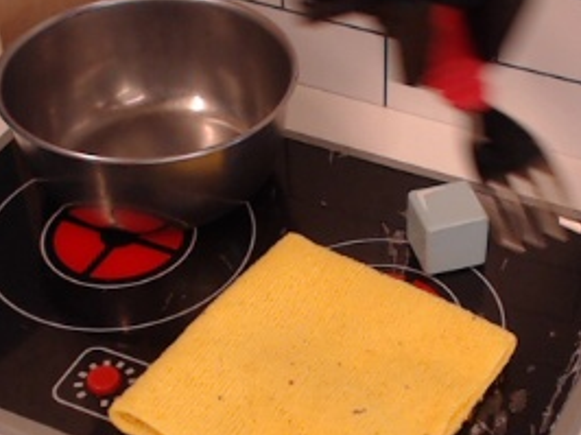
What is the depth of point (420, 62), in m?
0.43
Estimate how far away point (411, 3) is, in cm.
39.5
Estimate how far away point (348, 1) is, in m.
0.40
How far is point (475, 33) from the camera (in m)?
0.45
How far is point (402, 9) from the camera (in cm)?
39.6
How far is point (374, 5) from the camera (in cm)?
40.6
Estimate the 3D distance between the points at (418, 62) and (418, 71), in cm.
0.6
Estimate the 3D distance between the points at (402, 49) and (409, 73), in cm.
1.8
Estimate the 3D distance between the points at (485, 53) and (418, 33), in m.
0.04
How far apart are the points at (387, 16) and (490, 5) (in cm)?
3.8
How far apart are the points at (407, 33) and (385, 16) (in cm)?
0.9
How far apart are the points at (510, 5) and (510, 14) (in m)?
0.005
